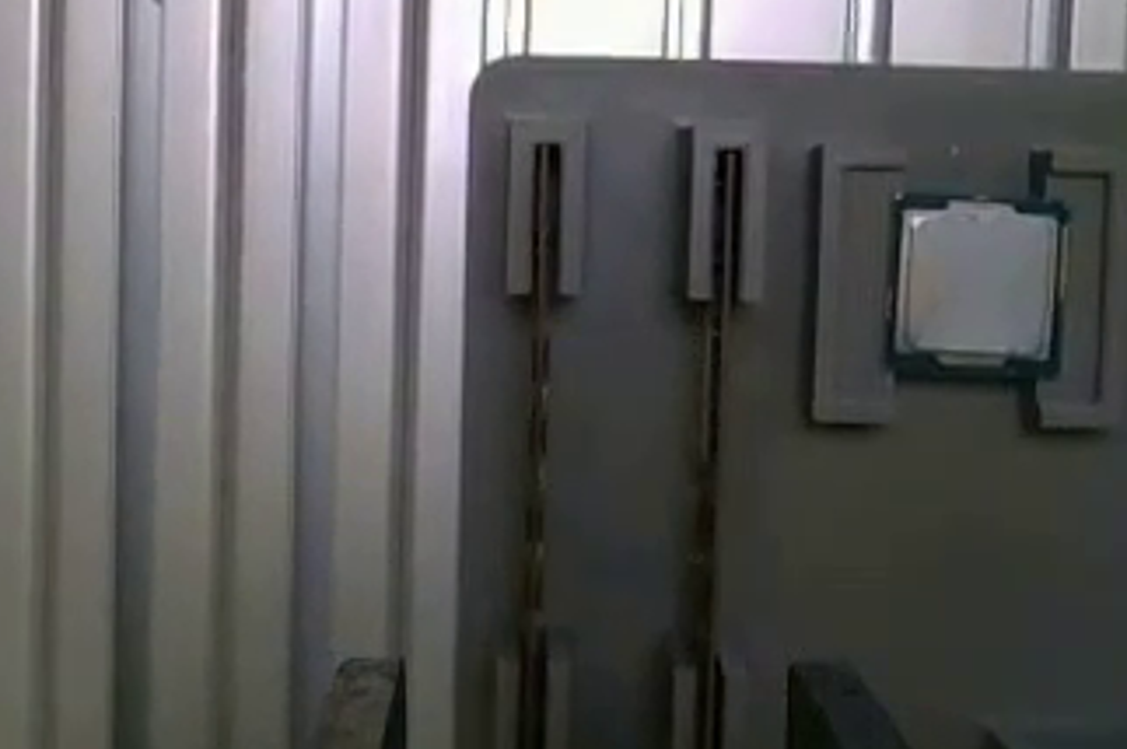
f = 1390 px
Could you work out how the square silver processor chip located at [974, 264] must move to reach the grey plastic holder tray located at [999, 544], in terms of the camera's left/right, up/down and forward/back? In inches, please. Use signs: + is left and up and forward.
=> -0.4, -2.4, 0.6
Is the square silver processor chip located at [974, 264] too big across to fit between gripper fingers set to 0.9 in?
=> yes
